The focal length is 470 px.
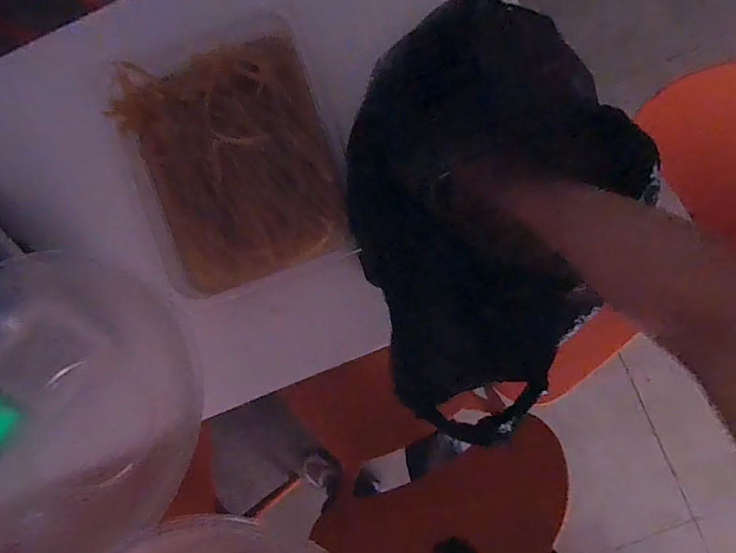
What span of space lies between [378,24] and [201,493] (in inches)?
34.47

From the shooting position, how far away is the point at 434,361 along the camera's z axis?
0.454 m

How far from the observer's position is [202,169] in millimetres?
591

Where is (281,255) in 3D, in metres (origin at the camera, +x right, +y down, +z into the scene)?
(-0.110, -0.026, 0.590)

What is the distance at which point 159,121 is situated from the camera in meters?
0.591

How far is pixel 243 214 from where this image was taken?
59.1cm

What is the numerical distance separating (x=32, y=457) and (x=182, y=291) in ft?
0.800

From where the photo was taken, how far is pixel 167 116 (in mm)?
593

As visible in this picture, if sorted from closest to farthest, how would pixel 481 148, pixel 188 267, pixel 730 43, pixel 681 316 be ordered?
pixel 681 316 → pixel 481 148 → pixel 188 267 → pixel 730 43

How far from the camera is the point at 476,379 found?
0.450 meters

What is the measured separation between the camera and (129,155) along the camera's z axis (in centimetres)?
58.1

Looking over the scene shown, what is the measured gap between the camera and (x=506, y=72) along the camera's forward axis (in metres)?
0.478

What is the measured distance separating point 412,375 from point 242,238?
0.285 m

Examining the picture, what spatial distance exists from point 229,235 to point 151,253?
9.6cm

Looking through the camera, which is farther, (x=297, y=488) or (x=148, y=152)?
(x=297, y=488)

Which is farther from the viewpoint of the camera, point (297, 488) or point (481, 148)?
point (297, 488)

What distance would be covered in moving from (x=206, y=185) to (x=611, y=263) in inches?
18.18

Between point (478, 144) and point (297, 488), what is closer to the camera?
point (478, 144)

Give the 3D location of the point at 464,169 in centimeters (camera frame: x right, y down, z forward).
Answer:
(9.6, -10.7, 48.2)

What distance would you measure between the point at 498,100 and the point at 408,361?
272 mm

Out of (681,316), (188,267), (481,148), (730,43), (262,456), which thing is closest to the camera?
(681,316)

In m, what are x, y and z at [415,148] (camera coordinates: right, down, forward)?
(0.047, -0.129, 0.483)

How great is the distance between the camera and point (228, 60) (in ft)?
1.950
